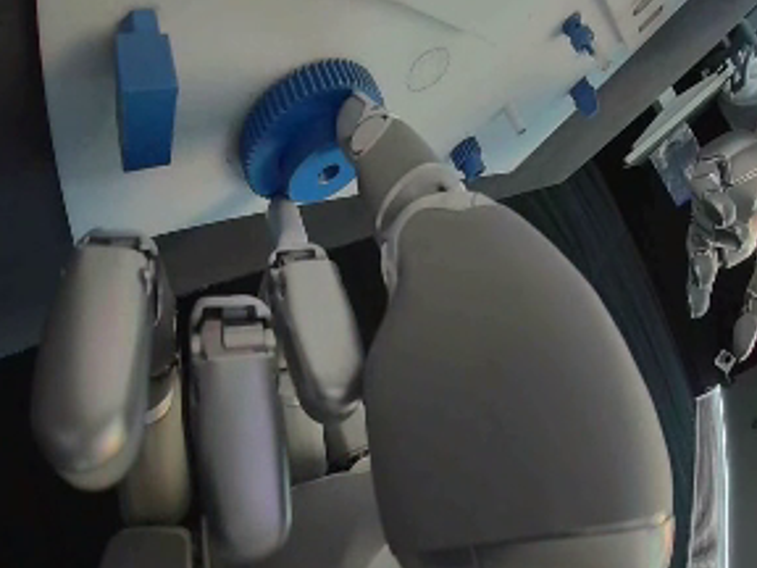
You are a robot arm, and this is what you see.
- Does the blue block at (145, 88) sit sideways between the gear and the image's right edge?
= no
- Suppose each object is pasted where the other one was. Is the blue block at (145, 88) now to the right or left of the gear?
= right
